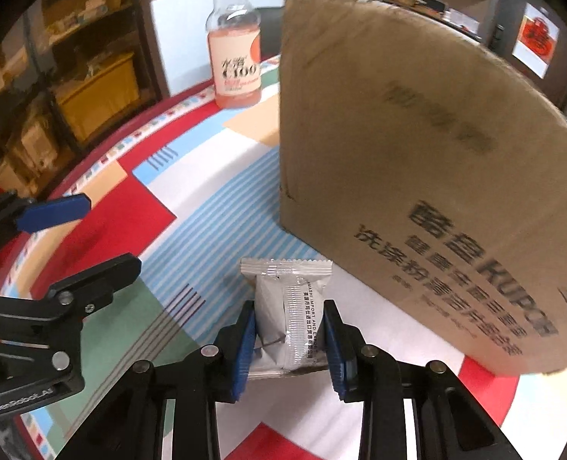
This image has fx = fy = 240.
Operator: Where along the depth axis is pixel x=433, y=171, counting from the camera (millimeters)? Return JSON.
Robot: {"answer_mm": 61}
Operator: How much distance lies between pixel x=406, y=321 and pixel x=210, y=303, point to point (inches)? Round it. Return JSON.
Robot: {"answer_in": 5}
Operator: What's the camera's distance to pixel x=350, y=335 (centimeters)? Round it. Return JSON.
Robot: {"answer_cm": 8}
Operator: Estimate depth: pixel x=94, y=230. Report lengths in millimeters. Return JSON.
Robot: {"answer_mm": 174}
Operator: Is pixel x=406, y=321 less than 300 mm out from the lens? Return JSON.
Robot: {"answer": true}
